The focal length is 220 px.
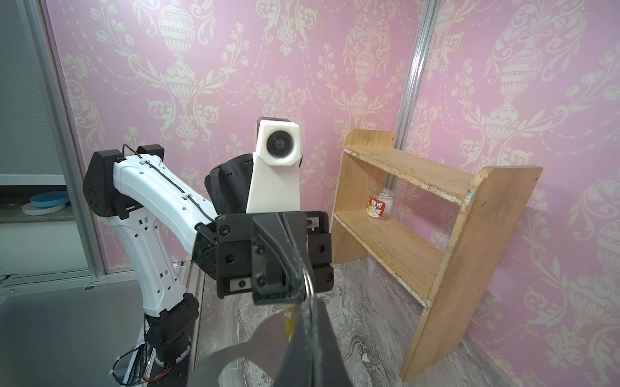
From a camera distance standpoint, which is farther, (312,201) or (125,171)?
(312,201)

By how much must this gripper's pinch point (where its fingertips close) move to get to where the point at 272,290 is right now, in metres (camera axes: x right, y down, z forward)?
(-0.027, 0.019, 0.064)

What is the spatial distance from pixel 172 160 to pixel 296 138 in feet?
2.051

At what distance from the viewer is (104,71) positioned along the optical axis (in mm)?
536

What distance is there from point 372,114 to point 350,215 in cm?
37.0

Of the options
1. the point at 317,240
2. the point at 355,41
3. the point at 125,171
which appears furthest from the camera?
the point at 355,41

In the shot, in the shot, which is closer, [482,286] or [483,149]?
[482,286]

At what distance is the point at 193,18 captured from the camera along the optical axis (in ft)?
1.824

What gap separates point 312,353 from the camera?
0.215 ft

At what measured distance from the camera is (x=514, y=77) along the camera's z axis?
0.541 metres

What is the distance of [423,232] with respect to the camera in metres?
0.802

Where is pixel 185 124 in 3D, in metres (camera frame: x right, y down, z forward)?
(-0.366, -0.175, 0.631)

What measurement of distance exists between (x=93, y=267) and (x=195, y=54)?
0.654 m

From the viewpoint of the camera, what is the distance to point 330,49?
27.39 inches

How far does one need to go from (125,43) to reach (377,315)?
3.155 ft

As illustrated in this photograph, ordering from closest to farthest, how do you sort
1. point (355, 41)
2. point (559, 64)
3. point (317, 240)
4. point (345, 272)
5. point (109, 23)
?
point (317, 240) < point (559, 64) < point (109, 23) < point (355, 41) < point (345, 272)

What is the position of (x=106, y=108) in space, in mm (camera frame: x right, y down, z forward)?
(-530, -192, 560)

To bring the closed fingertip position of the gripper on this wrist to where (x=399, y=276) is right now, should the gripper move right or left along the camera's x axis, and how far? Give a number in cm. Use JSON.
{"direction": "right", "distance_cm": 20.2}

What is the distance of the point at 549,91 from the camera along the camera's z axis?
481 millimetres

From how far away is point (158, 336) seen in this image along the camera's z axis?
16.46 inches

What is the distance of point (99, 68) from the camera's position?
1.740 feet

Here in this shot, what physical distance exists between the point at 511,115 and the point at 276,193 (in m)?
0.661

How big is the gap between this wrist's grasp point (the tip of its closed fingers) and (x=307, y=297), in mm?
14

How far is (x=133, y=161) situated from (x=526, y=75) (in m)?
0.841

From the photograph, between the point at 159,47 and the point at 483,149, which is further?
the point at 483,149

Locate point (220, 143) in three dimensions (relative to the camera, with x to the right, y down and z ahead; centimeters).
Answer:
(-28.5, -13.1, 68.0)

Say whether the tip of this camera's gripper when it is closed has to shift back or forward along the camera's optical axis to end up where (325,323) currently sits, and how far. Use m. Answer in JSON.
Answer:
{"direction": "back", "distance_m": 0.017}
